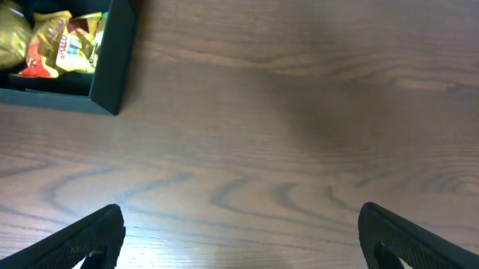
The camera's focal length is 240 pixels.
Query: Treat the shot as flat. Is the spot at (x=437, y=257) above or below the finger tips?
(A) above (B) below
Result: B
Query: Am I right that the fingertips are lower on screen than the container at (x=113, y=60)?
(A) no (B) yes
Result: B
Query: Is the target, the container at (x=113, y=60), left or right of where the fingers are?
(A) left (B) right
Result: A
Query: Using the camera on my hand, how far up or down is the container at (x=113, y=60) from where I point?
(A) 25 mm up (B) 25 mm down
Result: A
